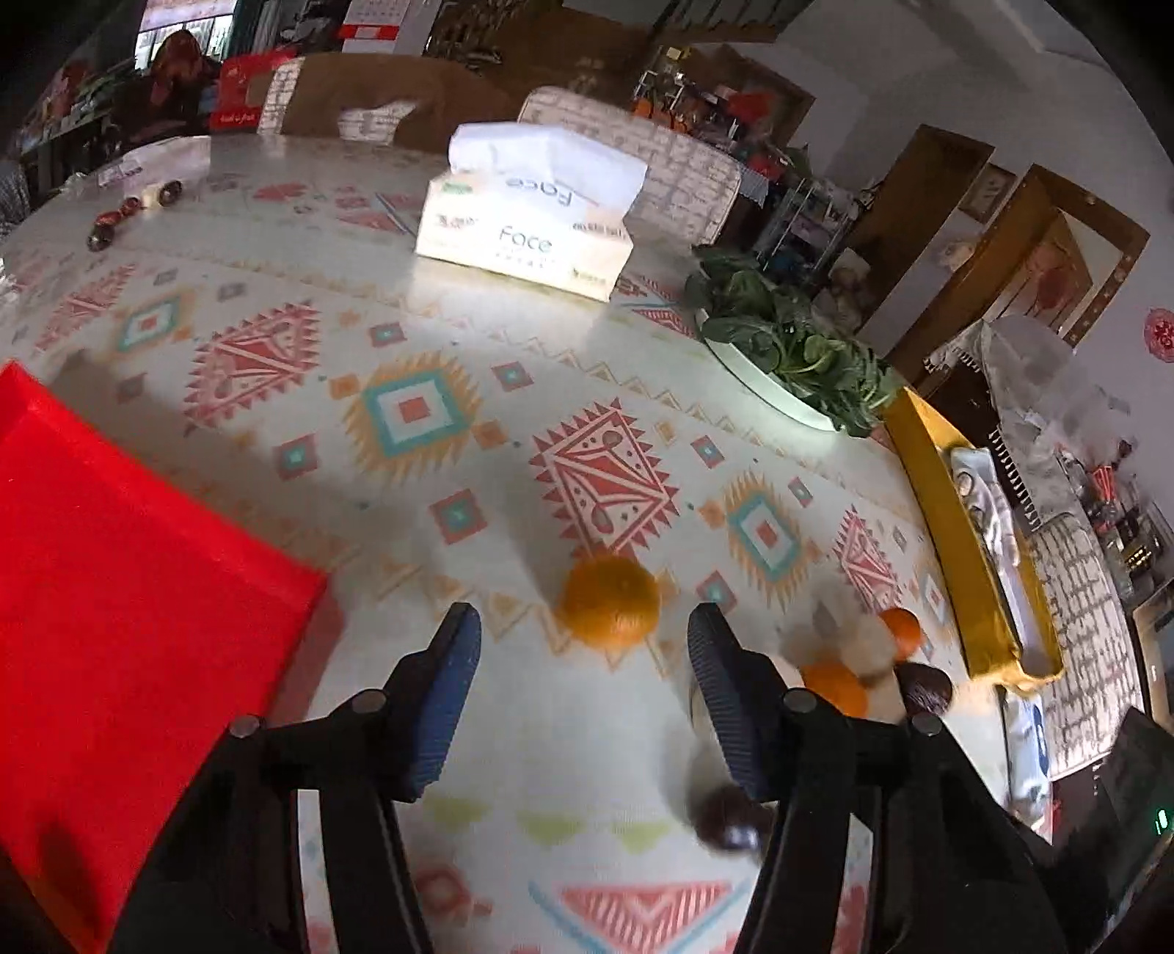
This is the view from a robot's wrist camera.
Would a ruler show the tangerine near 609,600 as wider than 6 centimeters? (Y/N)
N
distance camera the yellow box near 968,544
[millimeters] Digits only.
261
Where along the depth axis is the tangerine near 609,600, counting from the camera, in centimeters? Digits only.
13.8
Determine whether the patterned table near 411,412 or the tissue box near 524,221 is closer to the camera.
patterned table
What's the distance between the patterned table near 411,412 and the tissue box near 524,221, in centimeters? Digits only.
15.0
